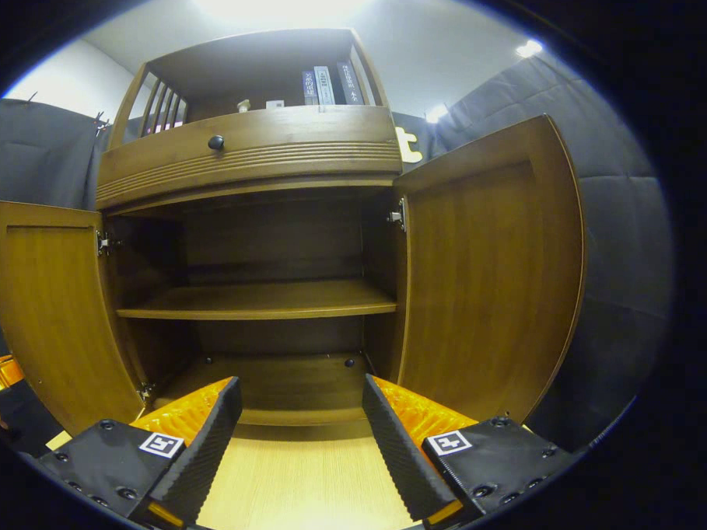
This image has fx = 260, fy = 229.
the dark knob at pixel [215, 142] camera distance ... 28.6 cm.
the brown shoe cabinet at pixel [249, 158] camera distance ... 31.5 cm.
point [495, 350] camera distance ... 18.8 cm.
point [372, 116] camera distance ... 34.4 cm.
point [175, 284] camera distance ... 55.8 cm.
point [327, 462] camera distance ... 35.8 cm.
